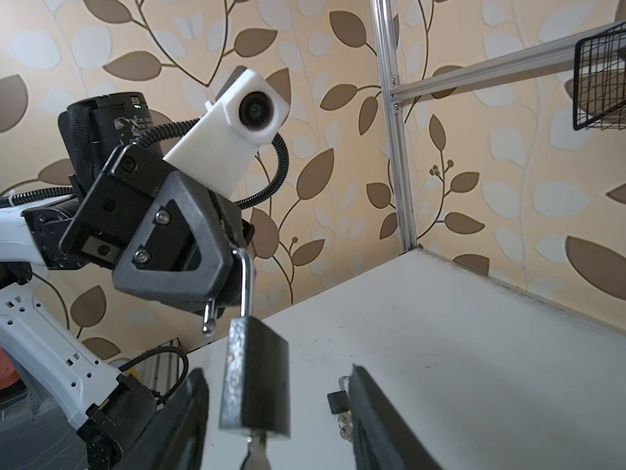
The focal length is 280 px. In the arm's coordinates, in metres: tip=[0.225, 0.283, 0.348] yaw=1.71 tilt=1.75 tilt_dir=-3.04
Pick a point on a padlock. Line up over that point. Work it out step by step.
Padlock: at (255, 383)
Where the gripper would land: (275, 382)
Error right in the picture: about -0.003 m
Error up in the picture: about -0.013 m
Picture right, in the arm's axes = (cos(yaw), sin(yaw)) = (cos(1.71), sin(1.71)) = (-0.139, 0.990)
Picture up, in the arm's axes = (-sin(yaw), cos(yaw)) = (-0.990, -0.139)
Move = error right * picture right + error up * picture up = -0.003 * (-0.139, 0.990) + (-0.013) * (-0.990, -0.139) = (0.013, -0.001) m
Goal = tip + move = (0.225, 0.283) + (0.013, -0.001) = (0.238, 0.282) m
Distance to move = sqrt(0.013^2 + (-0.001)^2) = 0.013 m
Lined up before moving (within 0.02 m)? 0.013 < 0.02, so yes
